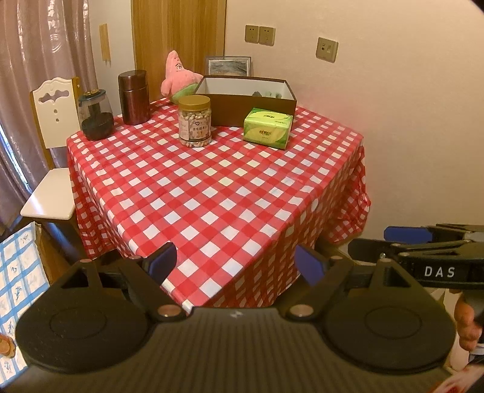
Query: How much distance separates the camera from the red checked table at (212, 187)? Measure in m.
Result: About 0.53 m
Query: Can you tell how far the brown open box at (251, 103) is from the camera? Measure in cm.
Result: About 69 cm
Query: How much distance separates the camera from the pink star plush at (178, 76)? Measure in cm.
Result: About 82 cm
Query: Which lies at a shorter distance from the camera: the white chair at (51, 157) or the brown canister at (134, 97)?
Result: The brown canister
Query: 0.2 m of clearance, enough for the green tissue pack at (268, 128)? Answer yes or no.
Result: Yes
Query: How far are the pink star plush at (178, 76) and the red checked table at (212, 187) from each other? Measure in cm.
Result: About 57 cm
